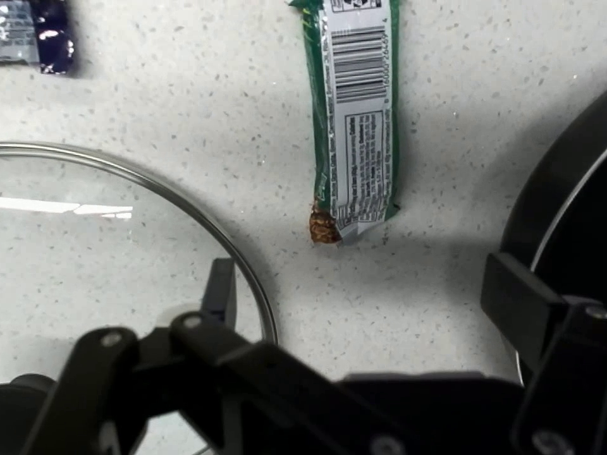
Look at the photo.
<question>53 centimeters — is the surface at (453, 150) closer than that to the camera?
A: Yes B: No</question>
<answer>A</answer>
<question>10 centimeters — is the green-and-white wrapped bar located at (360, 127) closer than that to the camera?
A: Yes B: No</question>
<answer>B</answer>
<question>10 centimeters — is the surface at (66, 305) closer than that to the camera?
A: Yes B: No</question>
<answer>B</answer>
